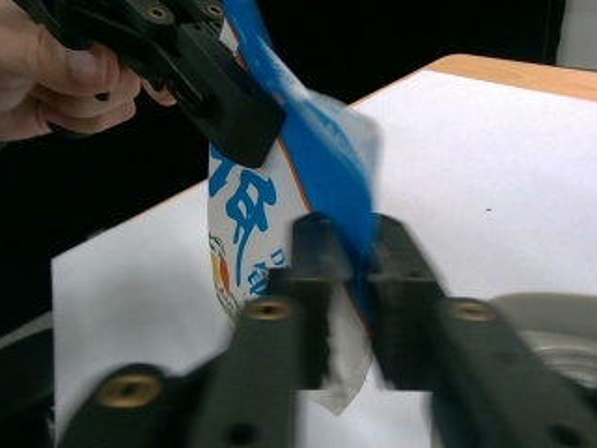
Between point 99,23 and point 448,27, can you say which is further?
point 448,27

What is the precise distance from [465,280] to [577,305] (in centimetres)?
6.0

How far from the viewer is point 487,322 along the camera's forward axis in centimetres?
6.6

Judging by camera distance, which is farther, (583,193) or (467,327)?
(583,193)

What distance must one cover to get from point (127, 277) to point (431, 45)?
1083 millimetres

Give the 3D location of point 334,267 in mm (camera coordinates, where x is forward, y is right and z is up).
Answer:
(83, 7, -9)

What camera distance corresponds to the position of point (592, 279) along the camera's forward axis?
229 mm

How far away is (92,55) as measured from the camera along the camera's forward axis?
174 millimetres

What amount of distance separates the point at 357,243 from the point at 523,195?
0.255m

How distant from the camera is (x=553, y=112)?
370 mm

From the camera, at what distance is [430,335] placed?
0.242 ft

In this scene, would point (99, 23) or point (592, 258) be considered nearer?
point (99, 23)

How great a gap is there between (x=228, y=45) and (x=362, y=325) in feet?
0.363

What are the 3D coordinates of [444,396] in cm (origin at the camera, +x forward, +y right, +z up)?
(6.6, 2.4, -2.9)

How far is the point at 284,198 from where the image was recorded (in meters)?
0.150

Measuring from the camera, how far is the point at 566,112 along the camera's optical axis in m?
0.364

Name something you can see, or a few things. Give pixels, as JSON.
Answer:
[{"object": "pouch", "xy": [325, 176]}]

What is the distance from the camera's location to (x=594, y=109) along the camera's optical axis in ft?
1.171
